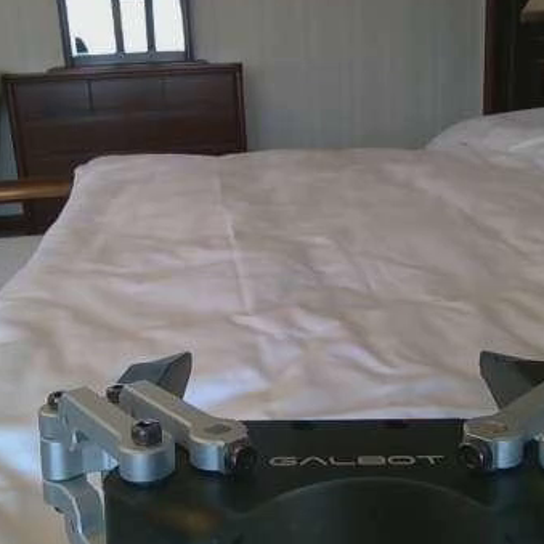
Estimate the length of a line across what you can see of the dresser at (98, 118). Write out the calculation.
Physical size ≈ 113.1 cm
Edges: (11, 128), (242, 104)
Size in pixels = √((242 − 11)² + (128 − 104)²) = 232 px
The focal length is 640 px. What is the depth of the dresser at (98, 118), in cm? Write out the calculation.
Distance = focal length × physical size ÷ size in pixels = 640 × 113.1 ÷ 232 = 312.0 cm
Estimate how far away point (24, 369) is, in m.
0.531
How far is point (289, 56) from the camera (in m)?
3.724
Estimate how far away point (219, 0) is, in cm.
357.0
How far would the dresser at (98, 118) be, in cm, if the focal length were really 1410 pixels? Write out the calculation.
Distance = focal length × physical size ÷ size in pixels = 1410 × 113.1 ÷ 232 = 687.4 cm
